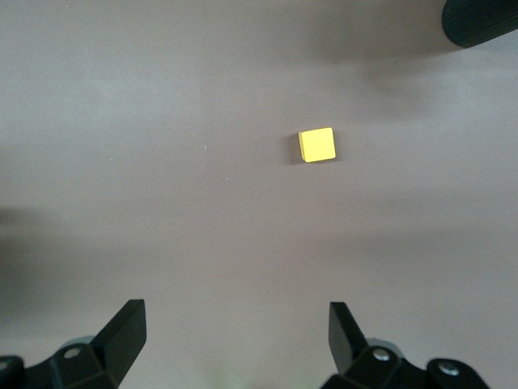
[request] Always grabbing the rightmost remaining item in view, which of the yellow block at (317,142) or the black cylinder at (472,22) gets picked second?
[reply] the yellow block
[request] From this camera angle, which side of the yellow block at (317,142) should you search to find the black cylinder at (472,22): left or right?
[reply] right
